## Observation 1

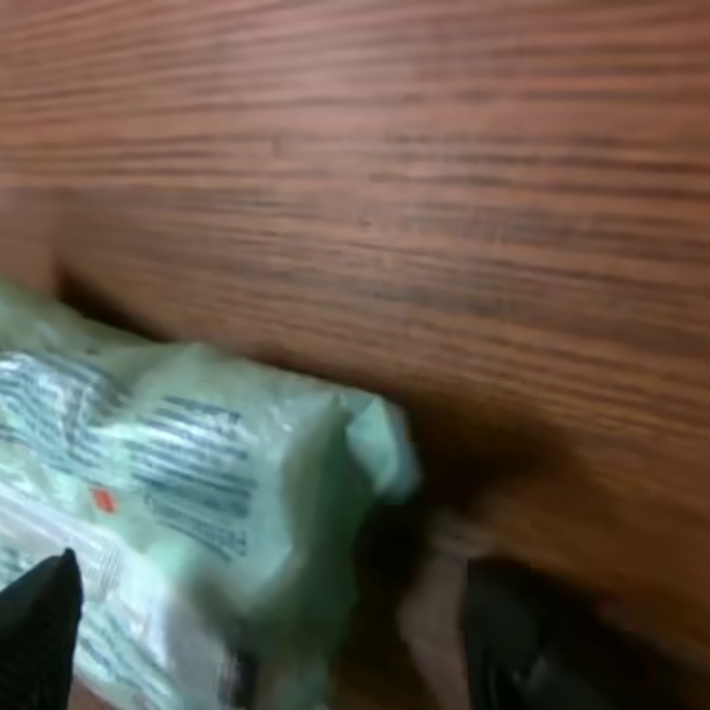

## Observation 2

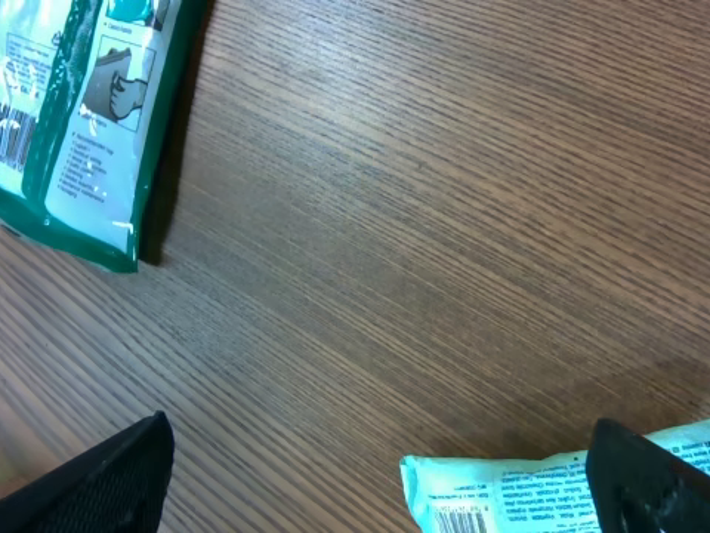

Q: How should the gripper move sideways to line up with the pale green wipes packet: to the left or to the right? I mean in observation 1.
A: Left.
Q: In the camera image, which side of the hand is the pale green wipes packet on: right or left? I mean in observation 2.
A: Right.
